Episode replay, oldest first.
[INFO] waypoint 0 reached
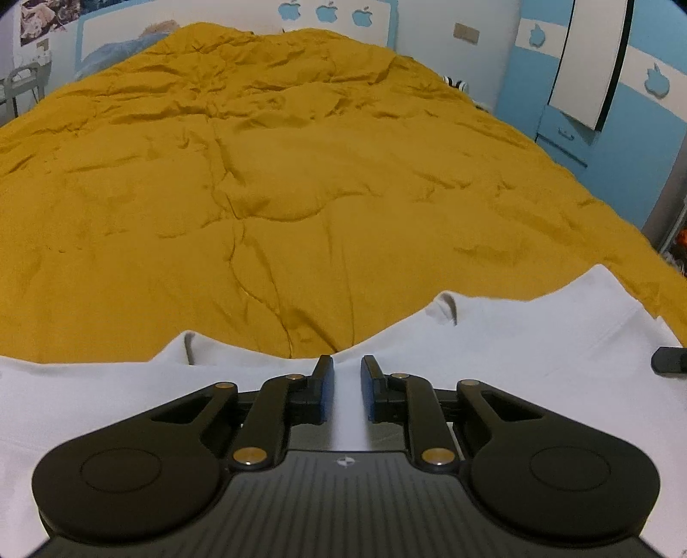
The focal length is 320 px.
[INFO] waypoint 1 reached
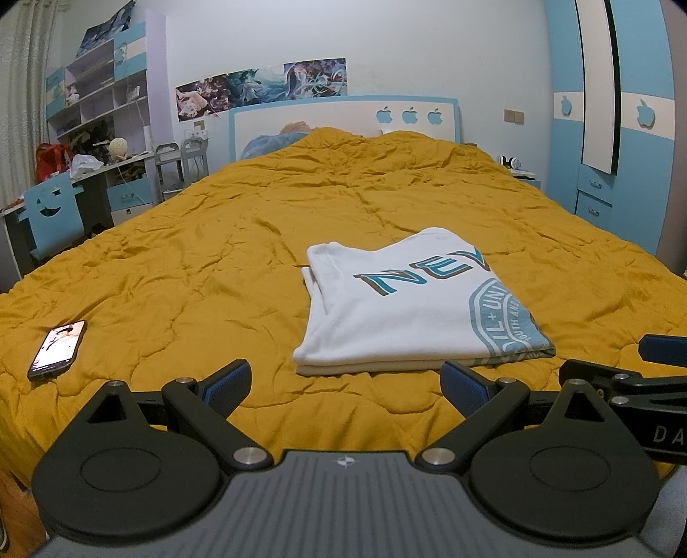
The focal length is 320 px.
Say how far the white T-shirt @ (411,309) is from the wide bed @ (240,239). around 472 millimetres
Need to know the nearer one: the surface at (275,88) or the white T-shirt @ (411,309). the white T-shirt @ (411,309)
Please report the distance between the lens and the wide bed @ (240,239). around 664 millimetres
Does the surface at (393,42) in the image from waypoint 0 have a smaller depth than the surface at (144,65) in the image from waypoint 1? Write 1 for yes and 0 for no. 1
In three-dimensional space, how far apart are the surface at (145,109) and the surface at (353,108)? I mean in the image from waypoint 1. around 1493 millimetres
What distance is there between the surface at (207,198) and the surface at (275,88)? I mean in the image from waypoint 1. around 1302 millimetres
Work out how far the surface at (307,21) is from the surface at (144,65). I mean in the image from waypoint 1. around 1167 millimetres
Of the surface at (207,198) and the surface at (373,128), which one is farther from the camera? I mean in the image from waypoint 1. the surface at (373,128)
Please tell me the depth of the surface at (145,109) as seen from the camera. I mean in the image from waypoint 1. around 1676 millimetres
